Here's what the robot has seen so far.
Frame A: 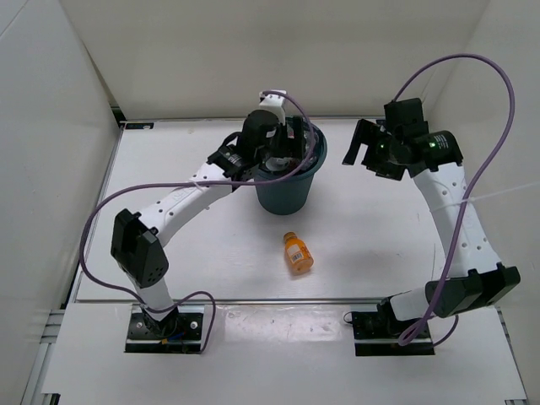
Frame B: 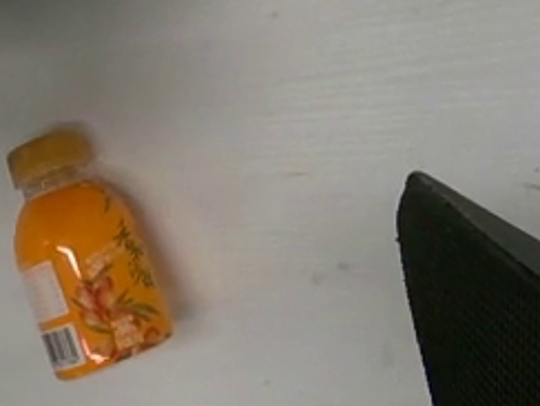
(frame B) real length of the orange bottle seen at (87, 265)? 11.7 cm
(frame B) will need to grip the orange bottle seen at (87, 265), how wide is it 6.3 cm
